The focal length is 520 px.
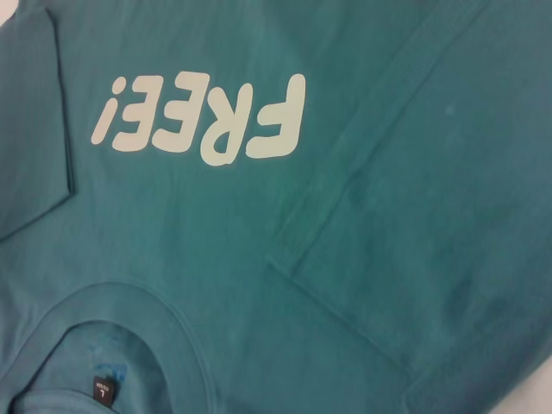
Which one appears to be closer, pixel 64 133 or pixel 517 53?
pixel 517 53

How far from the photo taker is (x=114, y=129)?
372mm

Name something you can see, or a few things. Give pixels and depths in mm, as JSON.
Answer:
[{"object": "collar label", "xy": [102, 391], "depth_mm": 308}]

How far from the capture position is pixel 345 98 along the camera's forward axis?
0.27 metres

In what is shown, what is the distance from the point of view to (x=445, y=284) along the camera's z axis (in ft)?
0.73

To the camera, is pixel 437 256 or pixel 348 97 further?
pixel 348 97

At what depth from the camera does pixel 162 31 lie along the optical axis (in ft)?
1.23

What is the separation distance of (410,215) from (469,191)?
0.088ft

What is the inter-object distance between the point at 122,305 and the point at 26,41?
29.1 cm

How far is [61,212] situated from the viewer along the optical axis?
37.7 cm

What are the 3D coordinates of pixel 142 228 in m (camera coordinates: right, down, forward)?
(-0.087, 0.012, 0.329)

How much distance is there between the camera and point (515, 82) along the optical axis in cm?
23.0

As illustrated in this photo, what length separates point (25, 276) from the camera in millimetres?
380

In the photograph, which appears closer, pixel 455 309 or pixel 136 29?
pixel 455 309

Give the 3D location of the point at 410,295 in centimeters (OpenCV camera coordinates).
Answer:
(5.6, 3.7, 22.8)

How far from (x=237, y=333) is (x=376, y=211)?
95mm

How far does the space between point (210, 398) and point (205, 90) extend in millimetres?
184

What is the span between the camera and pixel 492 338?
0.21m
